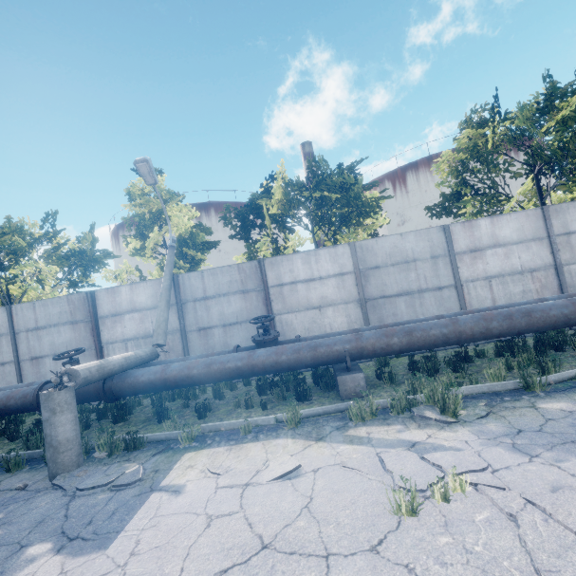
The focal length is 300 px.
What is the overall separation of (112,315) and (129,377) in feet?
13.3

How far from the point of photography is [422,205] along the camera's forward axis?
73.3 meters

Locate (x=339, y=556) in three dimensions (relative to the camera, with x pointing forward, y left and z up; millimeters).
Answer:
(2656, -438, -2305)

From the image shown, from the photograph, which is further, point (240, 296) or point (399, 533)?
point (240, 296)

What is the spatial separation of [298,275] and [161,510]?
691 cm

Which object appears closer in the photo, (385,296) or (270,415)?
(270,415)

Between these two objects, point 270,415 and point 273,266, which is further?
point 273,266

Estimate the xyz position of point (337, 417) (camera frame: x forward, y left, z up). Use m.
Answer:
(5.63, -0.90, -2.37)

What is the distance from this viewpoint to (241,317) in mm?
9728

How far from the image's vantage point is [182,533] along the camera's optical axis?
3.26m

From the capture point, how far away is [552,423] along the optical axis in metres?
4.18

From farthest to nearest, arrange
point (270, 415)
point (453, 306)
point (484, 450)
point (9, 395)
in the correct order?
1. point (453, 306)
2. point (9, 395)
3. point (270, 415)
4. point (484, 450)

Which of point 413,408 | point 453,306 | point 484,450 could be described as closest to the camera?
point 484,450

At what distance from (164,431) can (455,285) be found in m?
8.76

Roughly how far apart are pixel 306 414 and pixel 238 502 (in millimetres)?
2378

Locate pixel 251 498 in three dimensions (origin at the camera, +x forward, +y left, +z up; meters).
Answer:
(3.66, 0.43, -2.51)

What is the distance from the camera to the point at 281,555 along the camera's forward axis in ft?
9.08

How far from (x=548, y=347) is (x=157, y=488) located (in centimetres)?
867

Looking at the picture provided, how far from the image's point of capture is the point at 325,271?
9.55 m

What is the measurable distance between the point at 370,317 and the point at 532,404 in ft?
16.0

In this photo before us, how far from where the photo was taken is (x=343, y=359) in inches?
257

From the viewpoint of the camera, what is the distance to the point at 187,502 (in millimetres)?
3798

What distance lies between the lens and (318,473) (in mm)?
3952
